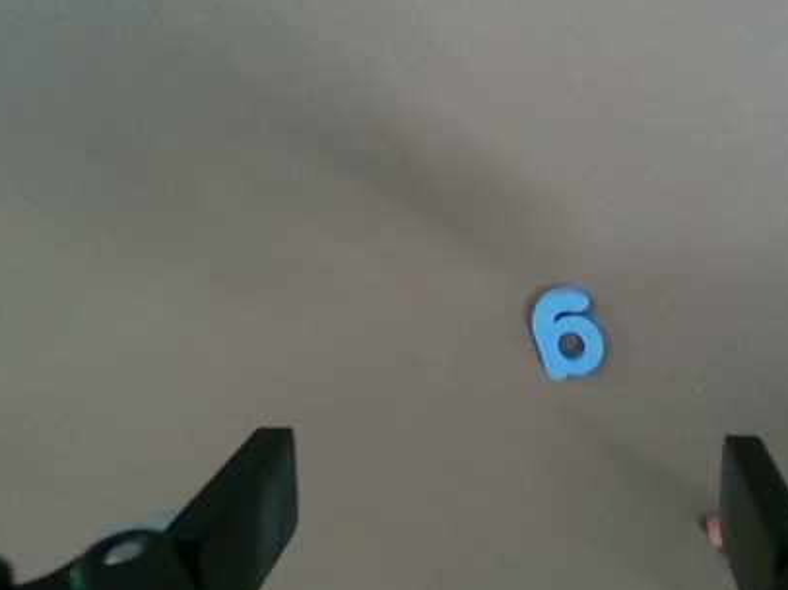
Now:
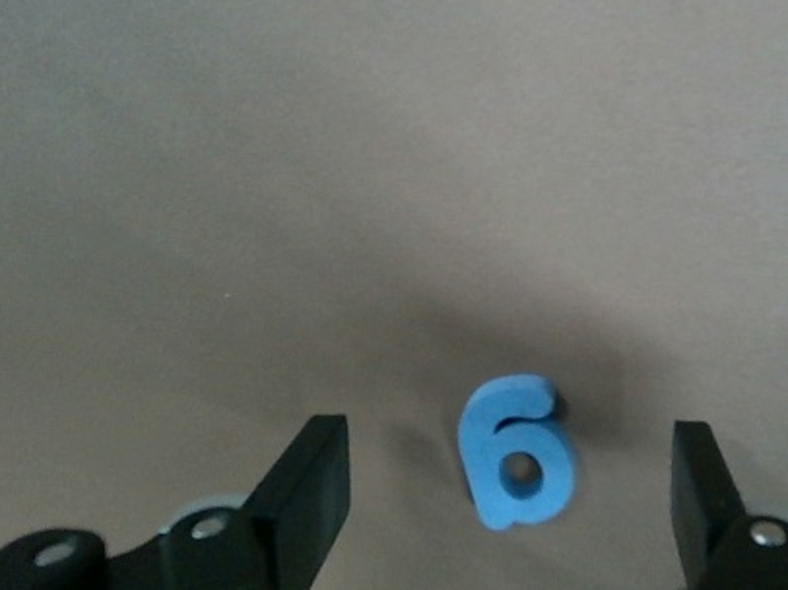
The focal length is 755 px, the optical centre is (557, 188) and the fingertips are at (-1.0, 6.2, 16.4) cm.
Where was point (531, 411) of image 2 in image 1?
[576, 308]
